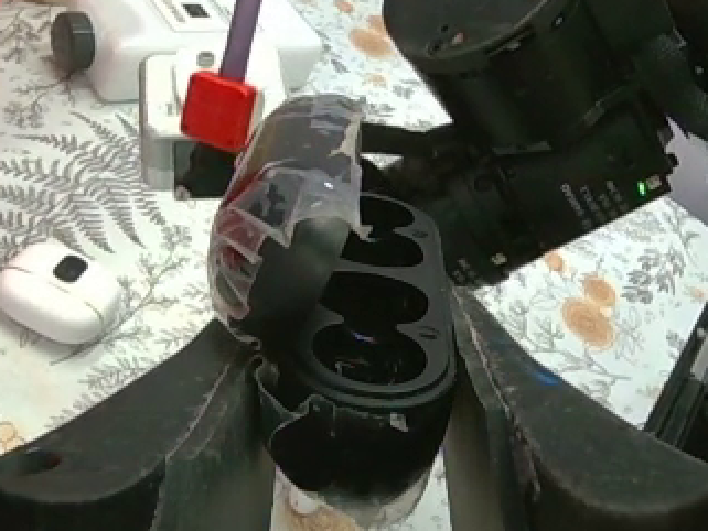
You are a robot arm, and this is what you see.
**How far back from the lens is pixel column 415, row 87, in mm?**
Somewhere near 712 millimetres.

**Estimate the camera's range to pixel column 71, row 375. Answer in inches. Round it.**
16 inches or so.

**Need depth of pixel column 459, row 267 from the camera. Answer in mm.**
It's 299 millimetres away.

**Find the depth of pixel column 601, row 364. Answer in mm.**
Depth: 564 millimetres.

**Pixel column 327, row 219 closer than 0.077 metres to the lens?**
No.

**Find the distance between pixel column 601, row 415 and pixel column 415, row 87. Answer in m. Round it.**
~0.65 metres

